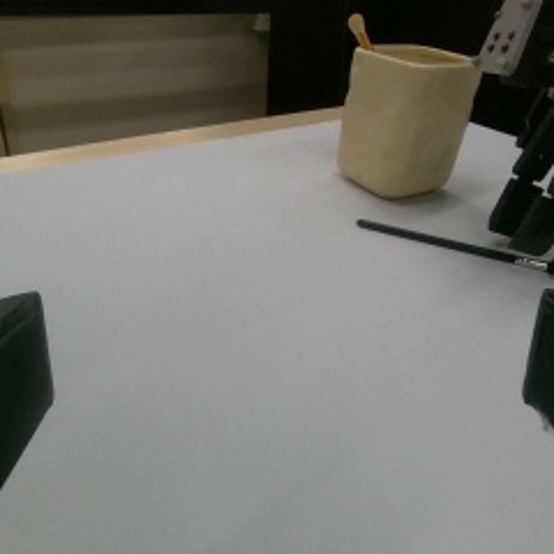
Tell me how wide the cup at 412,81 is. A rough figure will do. 0.10 meters.
